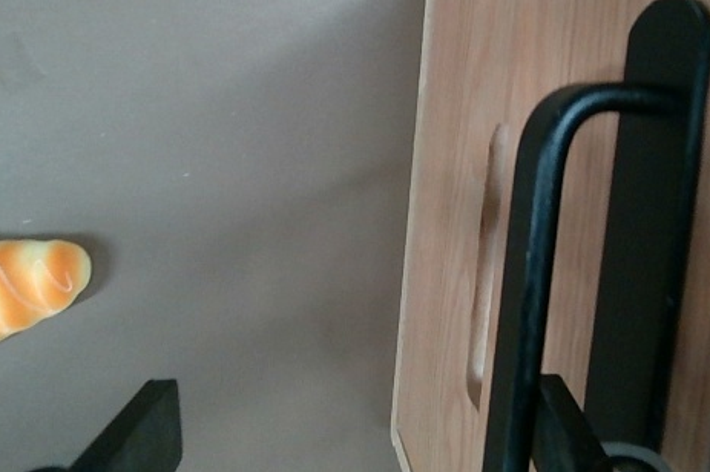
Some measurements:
In which direction and by how much should the end effector translate sideways to align with the black handle at (x=529, y=298)?
Right by 42 mm.
In the end effector frame, what up/down move lines me up with the black handle at (x=529, y=298)?
Up by 29 mm.
Where along the depth axis is the black handle at (x=529, y=298), counting from the camera?
131 mm.
